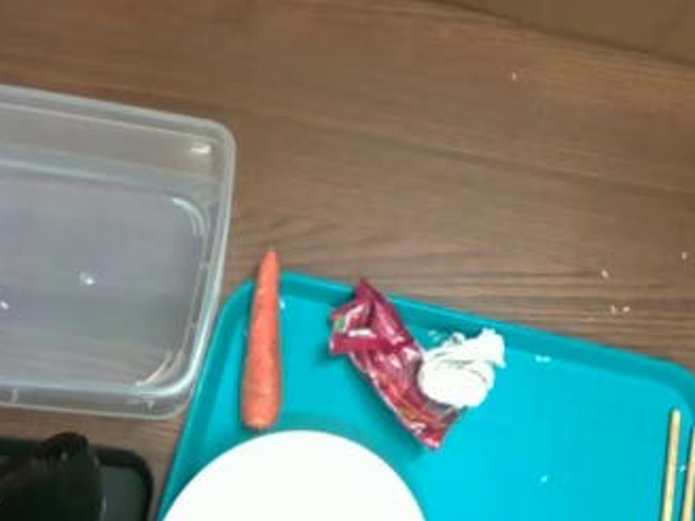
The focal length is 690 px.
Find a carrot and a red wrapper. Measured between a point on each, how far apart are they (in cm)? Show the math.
Carrot: pixel (261, 392), depth ≈ 47.9 cm
Red wrapper: pixel (373, 339), depth ≈ 50.9 cm
Difference across the image ≈ 8.2 cm
Depth difference = 50.9 - 47.9 = 3.0 cm
Total distance = √(difference across the image² + depth difference²) = √(8.2² + 3.0²) = 8.7 cm
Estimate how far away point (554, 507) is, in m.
0.525
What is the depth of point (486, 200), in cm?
61.3
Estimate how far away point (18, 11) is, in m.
0.572
